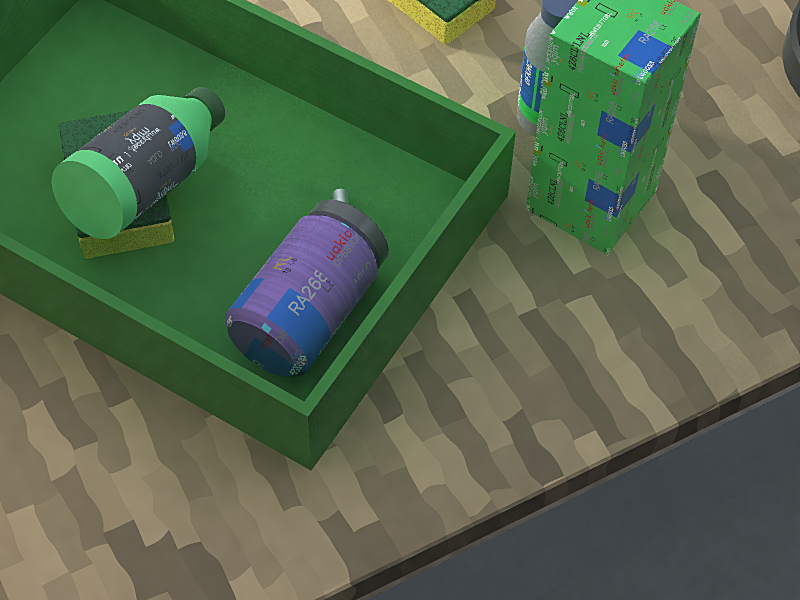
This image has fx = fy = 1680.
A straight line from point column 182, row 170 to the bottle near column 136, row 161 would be 4.4 cm long.
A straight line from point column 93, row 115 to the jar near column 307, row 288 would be 26.0 cm long.
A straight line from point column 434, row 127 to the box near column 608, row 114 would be 15.9 cm long.
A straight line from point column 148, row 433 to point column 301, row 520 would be 12.0 cm long.
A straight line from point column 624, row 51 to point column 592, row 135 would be 7.5 cm long.
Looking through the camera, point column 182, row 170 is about 113.5 cm away.
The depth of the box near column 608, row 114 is 107.1 cm.
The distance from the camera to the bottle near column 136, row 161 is 109.9 cm.
